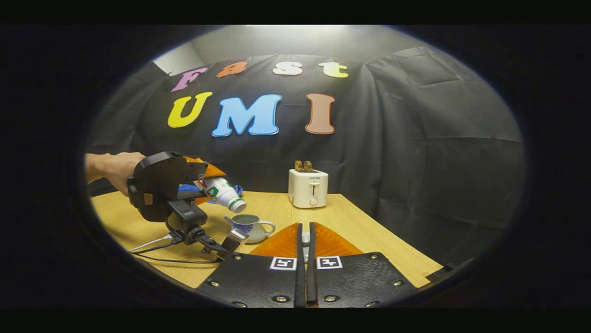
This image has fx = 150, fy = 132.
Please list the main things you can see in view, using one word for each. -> Toaster, bread, cup, bottle, table, letters, hand, grippers, curtain
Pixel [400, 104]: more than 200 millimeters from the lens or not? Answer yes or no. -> Yes
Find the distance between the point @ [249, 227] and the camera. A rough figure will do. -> 263 millimeters
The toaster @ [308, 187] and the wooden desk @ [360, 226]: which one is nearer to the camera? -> The wooden desk
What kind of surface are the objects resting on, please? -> A light wooden table
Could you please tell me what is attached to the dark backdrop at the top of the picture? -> Colourful letters
